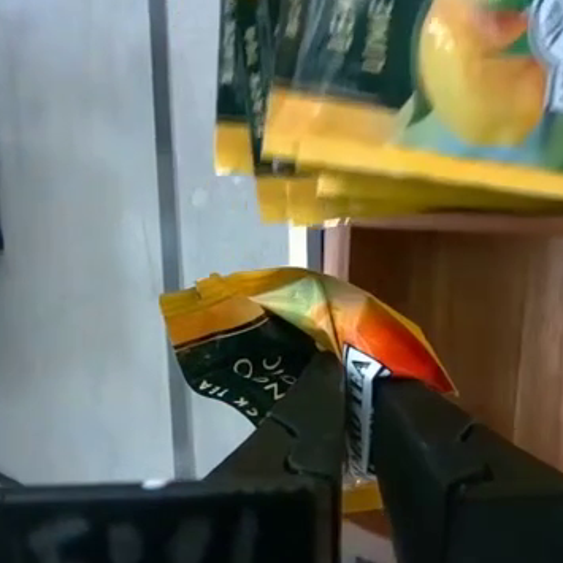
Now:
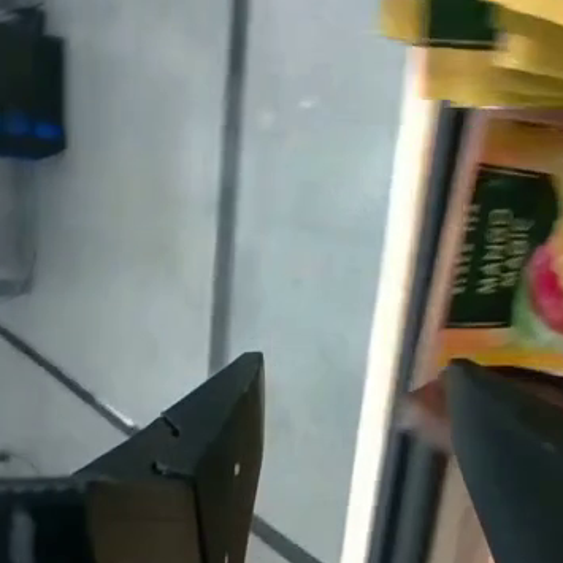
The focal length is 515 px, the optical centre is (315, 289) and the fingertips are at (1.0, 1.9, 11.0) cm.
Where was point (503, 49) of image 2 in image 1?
[317, 183]
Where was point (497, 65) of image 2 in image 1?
[317, 193]
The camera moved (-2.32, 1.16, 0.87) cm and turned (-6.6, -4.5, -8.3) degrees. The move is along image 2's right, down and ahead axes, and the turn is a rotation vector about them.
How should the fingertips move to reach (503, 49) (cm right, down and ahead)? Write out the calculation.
Same point in image 1: (317, 183)
Lens distortion: small
Corrected for the turn = (317, 183) rotated by (6.6, 4.5, 8.3) degrees = (378, 123)
Parallax in x = 378 - 503 = -125 px
Pixels from centre = 378 - 315 = 63 px
Depth = (focal length * move right - pixels from centre * move ahead) / parallax = (515 * (-2.32) - 63 * 0.87) / (-125) = (-1194.8 - 54.81) / (-125) = -1249.61 / (-125) = 10.0 cm
Right of the camera = (x - centre x) * depth / focal length = (503 - 315) * 10.0 / 515 = 3.7 cm
Down from the camera = (y - centre y) * depth / focal length = (49 - 289) * 10.0 / 515 = -4.7 cm
From the fingertips = (right, down, depth) - fingertips = (3.7, -4.7, 10.0) - (1.0, 1.9, 11.0) = (2.7, -6.6, -1.0) cm
Between the fingers? no
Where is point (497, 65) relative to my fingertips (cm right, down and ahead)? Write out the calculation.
Same point in image 1: (317, 193)
Lens distortion: small
Corrected for the turn = (317, 193) rotated by (6.6, 4.5, 8.3) degrees = (377, 134)
Parallax in x = 377 - 497 = -120 px
Pixels from centre = 377 - 315 = 62 px
Depth = (focal length * move right - pixels from centre * move ahead) / parallax = (515 * (-2.32) - 62 * 0.87) / (-120) = (-1194.8 - 53.94) / (-120) = -1248.74 / (-120) = 10.4 cm
Right of the camera = (x - centre x) * depth / focal length = (497 - 315) * 10.4 / 515 = 3.7 cm
Down from the camera = (y - centre y) * depth / focal length = (65 - 289) * 10.4 / 515 = -4.5 cm
From the fingertips = (right, down, depth) - fingertips = (3.7, -4.5, 10.4) - (1.0, 1.9, 11.0) = (2.7, -6.4, -0.6) cm
Between the fingers? no
